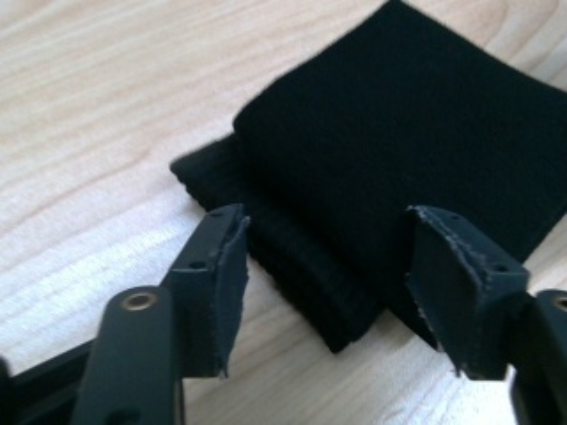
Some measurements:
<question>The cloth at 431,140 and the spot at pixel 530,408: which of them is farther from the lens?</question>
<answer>the cloth at 431,140</answer>
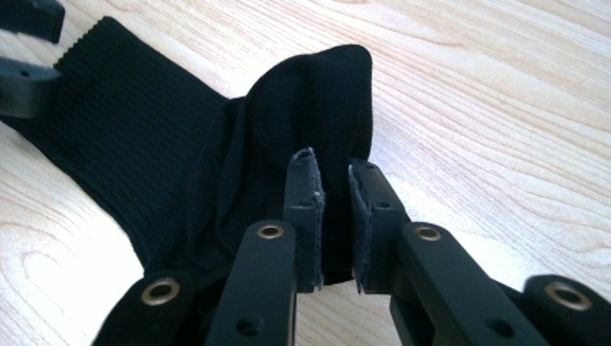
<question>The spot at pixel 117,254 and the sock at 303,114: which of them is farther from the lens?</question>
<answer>the spot at pixel 117,254</answer>
